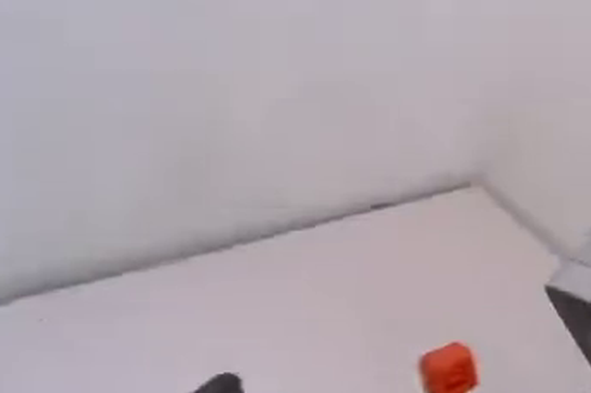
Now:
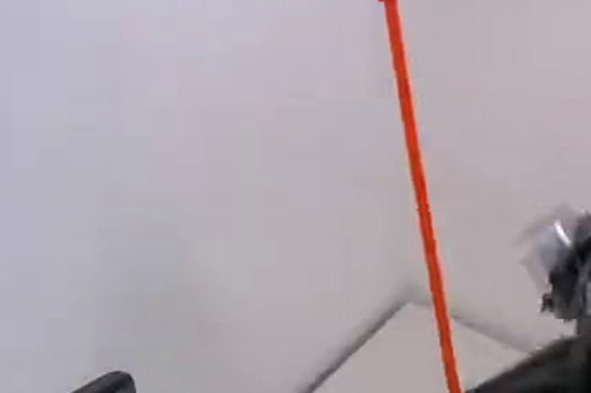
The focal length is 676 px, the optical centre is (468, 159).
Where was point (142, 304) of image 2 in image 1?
[257, 3]
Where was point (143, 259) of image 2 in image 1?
out of view
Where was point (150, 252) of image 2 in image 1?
out of view
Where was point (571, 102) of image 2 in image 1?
out of view
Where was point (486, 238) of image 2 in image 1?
[577, 145]
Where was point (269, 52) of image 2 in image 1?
out of view
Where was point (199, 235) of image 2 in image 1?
out of view
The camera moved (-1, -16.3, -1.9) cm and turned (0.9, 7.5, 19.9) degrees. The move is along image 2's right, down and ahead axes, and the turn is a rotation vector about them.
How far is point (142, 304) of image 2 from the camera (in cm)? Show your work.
Match in image 1: (257, 3)
Lens distortion: small
Corrected for the turn = (257, 3) rotated by (-0.9, -7.5, -19.9) degrees = (116, 107)
Parallax in y = 107 - 304 = -197 px
Pixels from centre = 107 - 159 = -52 px
Depth = (focal length · move down - pixels from centre · move ahead) / parallax = (676 · (-16.3) - (-52) · (-1.9)) / (-197) = (-11018.8 - 98.8) / (-197) = -11117.6 / (-197) = 56.4 cm
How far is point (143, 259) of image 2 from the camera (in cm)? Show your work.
Match in image 1: out of view, so can't triangulate
Estimated depth ≈ 54.1 cm
